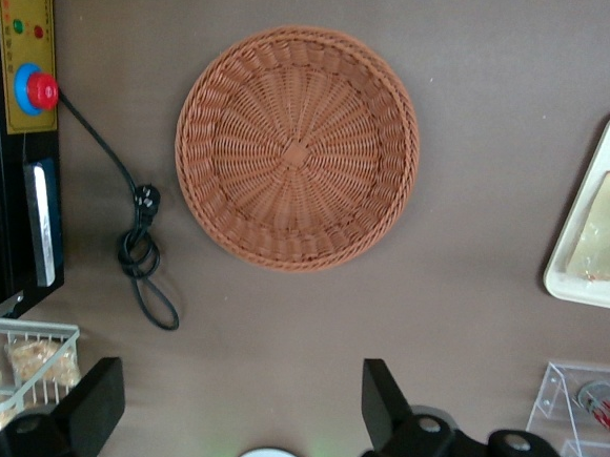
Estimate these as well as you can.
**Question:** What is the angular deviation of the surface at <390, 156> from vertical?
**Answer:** 28 deg

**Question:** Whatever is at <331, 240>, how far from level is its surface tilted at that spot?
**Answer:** 55 deg

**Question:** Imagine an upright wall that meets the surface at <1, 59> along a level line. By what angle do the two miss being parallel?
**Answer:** 3 deg

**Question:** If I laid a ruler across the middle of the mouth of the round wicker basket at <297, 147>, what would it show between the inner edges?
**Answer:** 27 cm

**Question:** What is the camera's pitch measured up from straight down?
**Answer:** 16 deg

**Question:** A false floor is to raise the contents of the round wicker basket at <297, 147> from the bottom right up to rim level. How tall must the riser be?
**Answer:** 4 cm

